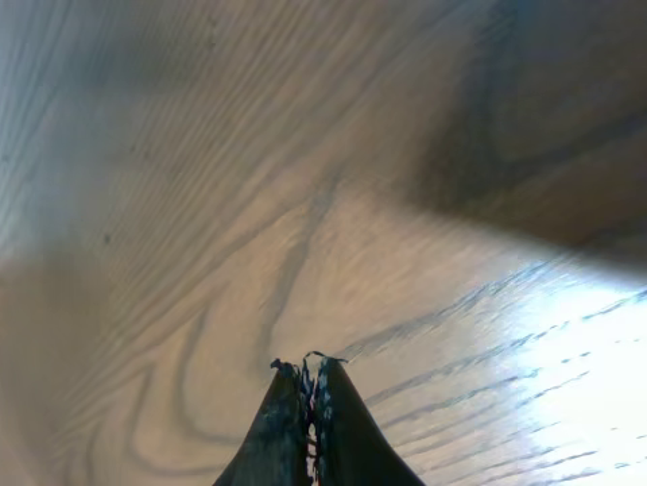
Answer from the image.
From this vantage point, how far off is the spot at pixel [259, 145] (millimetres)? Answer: Approximately 183 millimetres
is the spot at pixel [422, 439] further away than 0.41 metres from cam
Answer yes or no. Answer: No
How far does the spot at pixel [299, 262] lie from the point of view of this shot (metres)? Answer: Approximately 0.184 metres
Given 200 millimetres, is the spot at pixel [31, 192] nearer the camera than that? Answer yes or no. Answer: No
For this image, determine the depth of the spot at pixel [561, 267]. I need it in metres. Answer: Approximately 0.127 metres
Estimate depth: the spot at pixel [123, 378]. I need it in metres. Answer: Approximately 0.307 metres
